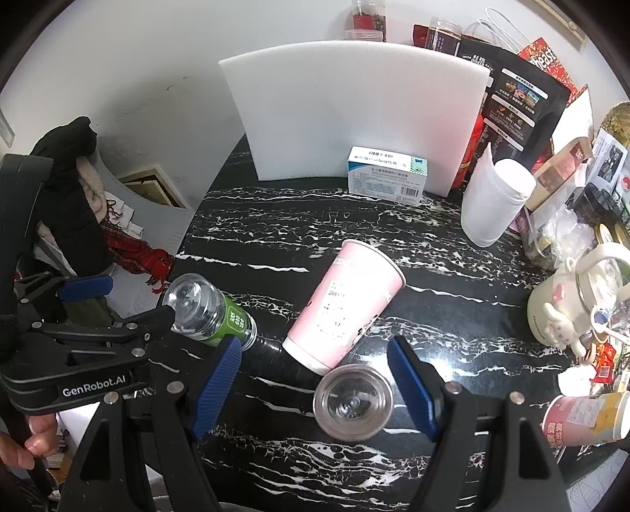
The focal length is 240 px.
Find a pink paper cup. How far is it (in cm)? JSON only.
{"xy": [362, 279], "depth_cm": 23.7}
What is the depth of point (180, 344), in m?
0.311
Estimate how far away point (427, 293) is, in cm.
29.7
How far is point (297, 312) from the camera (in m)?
0.312
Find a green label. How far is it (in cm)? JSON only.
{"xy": [235, 322], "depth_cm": 23.9}
